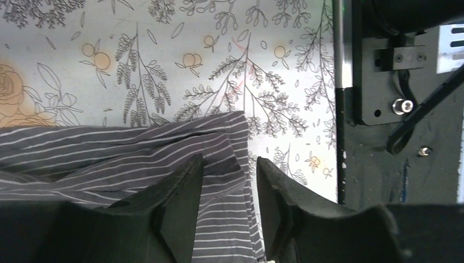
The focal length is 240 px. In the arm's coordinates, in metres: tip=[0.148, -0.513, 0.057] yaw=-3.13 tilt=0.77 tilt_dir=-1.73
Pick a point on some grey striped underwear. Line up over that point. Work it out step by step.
Grey striped underwear: pixel (86, 165)
Going straight down, the gripper lands at: (223, 153)
Offset right in the image: about -0.099 m
Offset up in the image: about -0.007 m
Image right, in the arm's axes = (cos(yaw), sin(yaw)) = (cos(-3.13), sin(-3.13)) = (-1.000, -0.012)
Image up, in the arm's axes = (-sin(yaw), cos(yaw)) = (0.012, -1.000)
Move = offset right * image right + offset up * image up = -0.099 * (-1.000, -0.012) + (-0.007) * (0.012, -1.000) = (0.099, 0.008) m
Goal = tip + move = (0.148, -0.513) + (0.099, 0.008) = (0.247, -0.505) m
Length of the move = sqrt(0.099^2 + 0.008^2) = 0.099 m
Lined up already (within 0.02 m)? 0.099 >= 0.02, so no
